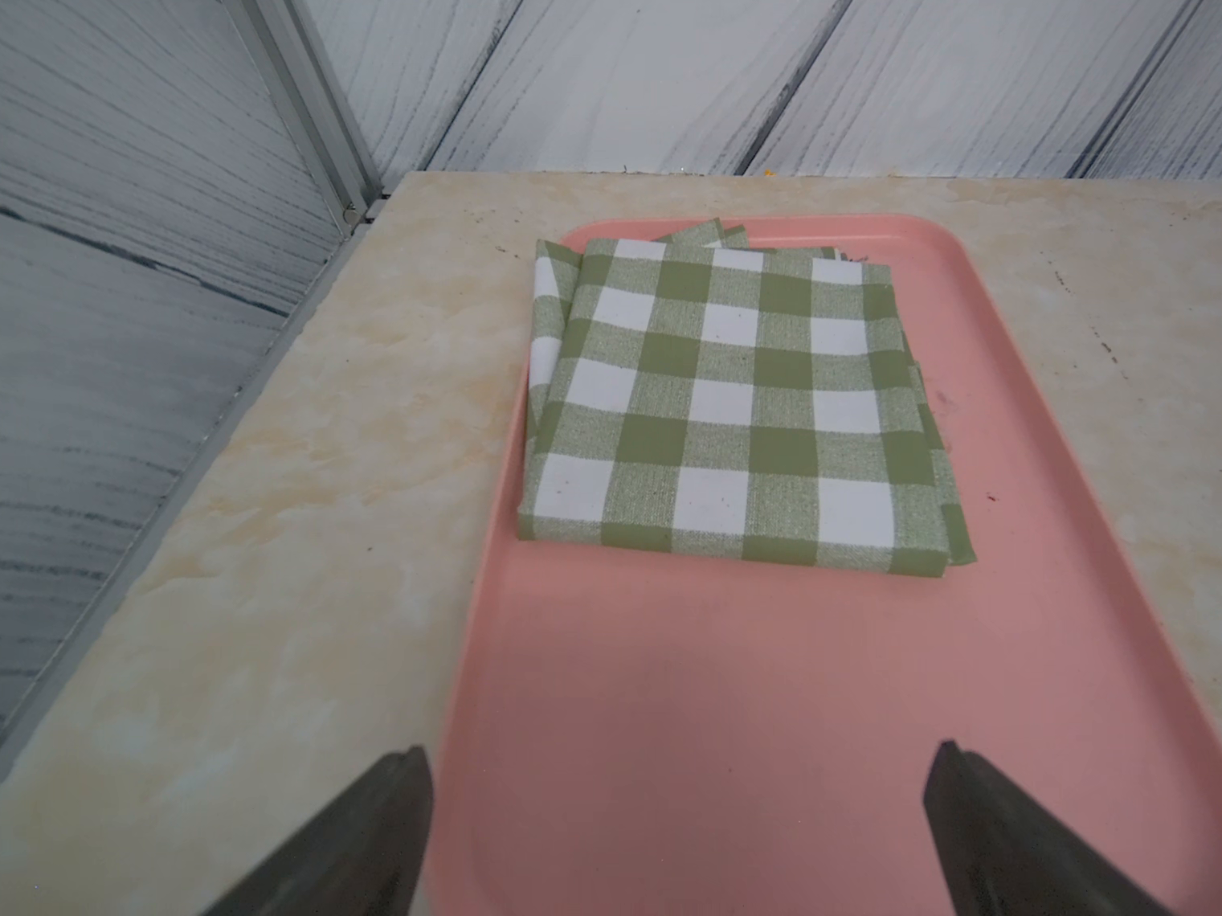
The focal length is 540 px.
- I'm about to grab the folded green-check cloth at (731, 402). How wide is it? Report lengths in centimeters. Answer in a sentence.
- From the image, the width of the folded green-check cloth at (731, 402) is estimated at 16 centimeters.
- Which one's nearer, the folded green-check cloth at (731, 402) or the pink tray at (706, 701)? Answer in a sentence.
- Of the folded green-check cloth at (731, 402) and the pink tray at (706, 701), the one in front from the camera's view is the pink tray.
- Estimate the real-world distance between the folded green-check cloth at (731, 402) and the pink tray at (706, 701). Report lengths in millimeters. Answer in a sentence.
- The segment joining the folded green-check cloth at (731, 402) and the pink tray at (706, 701) has a length of 101 millimeters.
